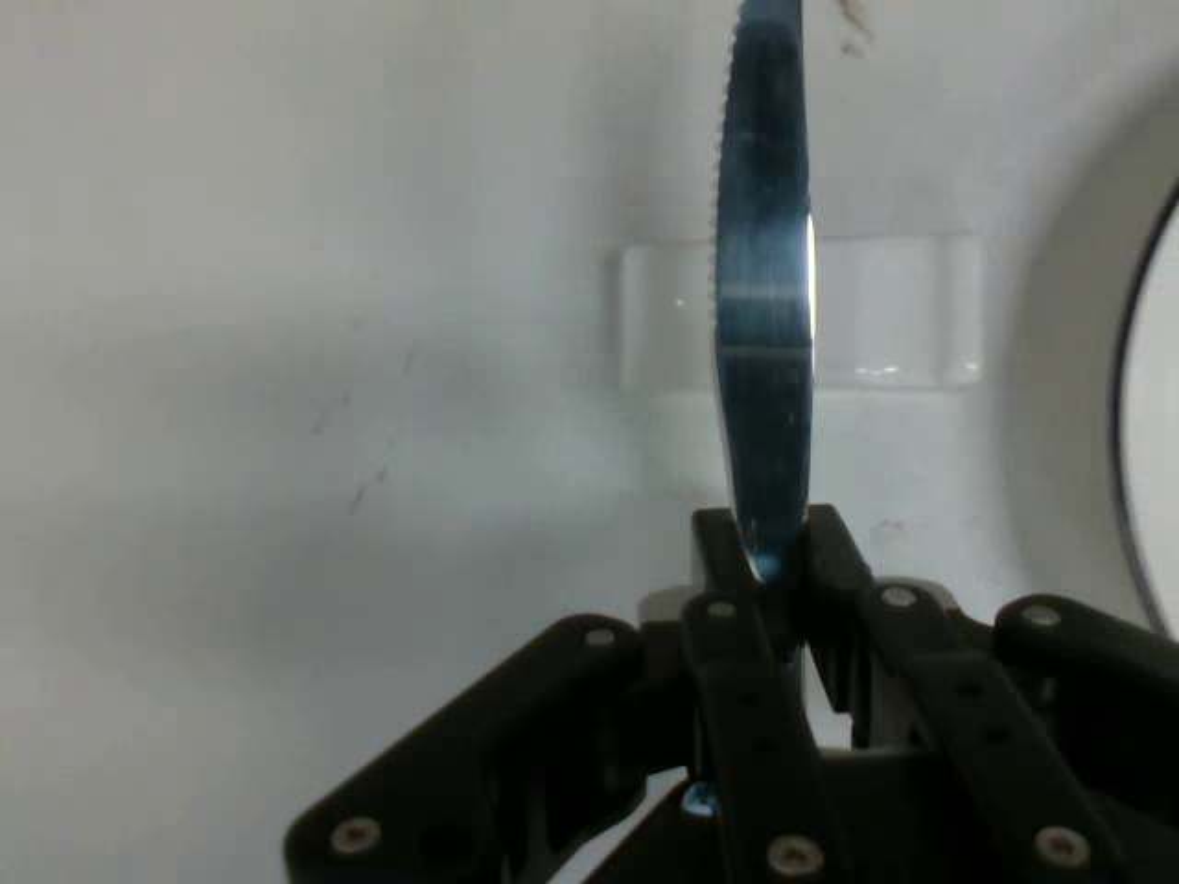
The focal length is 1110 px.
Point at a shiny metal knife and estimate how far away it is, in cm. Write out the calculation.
Position in the image: (763, 188)
Opposite edges: (715, 291), (813, 291)
Span in pixels = 813 − 715 = 98 px
Actual span ≈ 1.5 cm
Depth = focal length × actual span / span in pixels = 1110 × 1.5 / 98 = 17.0 cm
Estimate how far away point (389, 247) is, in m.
0.26
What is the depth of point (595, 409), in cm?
25.0
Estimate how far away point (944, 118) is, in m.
0.24
